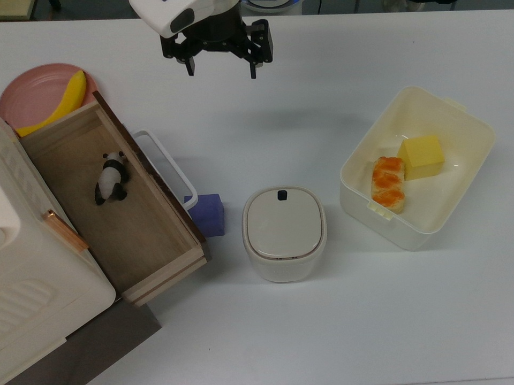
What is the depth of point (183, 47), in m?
0.67
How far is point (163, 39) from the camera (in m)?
0.63
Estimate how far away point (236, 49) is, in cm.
64.0
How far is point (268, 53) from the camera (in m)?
0.66
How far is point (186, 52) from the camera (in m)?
0.65
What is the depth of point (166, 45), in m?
0.65
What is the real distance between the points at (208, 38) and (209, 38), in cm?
0.1
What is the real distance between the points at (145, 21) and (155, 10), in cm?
1.6
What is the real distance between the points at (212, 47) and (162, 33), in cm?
13.7
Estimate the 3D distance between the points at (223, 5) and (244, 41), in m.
0.12
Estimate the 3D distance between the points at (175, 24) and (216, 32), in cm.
7.0
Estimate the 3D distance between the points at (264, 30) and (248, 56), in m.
0.05
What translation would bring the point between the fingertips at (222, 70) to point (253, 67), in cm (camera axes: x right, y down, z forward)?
4.9, 0.0, -2.3
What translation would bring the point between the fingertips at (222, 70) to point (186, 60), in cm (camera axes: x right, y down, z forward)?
-4.4, -0.5, -3.9
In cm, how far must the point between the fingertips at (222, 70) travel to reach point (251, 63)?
6.2
